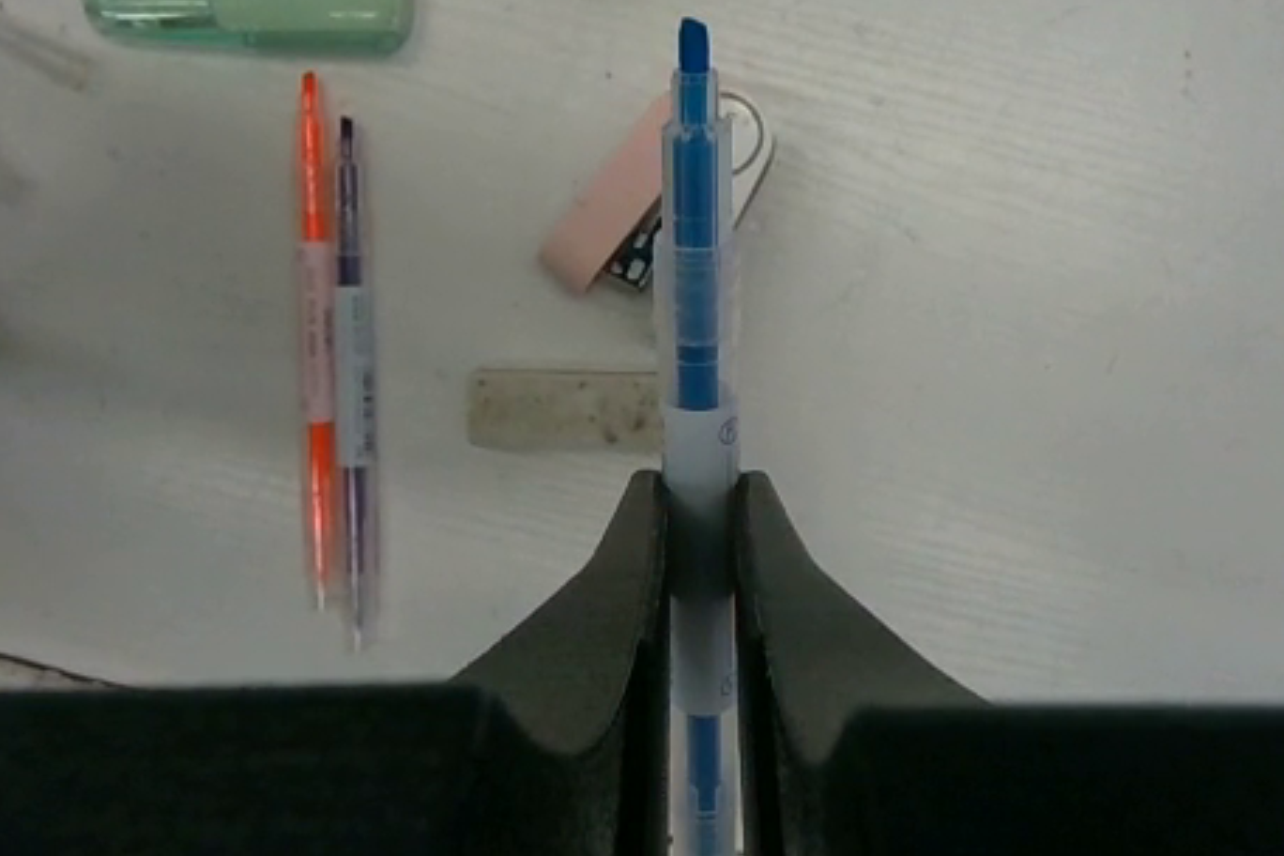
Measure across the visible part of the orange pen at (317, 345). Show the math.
Real span ≈ 14.4 cm
Edge pixels: (314, 74), (320, 603)
Apparent span = sqrt((320 - 314)^2 + (603 - 74)^2) = 529 px
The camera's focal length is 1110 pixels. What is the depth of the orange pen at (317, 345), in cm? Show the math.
Distance from the camera = focal length * real span / apparent span = 1110 * 14.4 / 529 = 30.2 cm
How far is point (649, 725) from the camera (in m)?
0.071
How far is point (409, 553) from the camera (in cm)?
30.5
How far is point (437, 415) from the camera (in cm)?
30.3
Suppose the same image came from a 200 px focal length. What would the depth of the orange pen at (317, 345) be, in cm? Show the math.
Distance from the camera = focal length * real span / apparent span = 200 * 14.4 / 529 = 5.4 cm
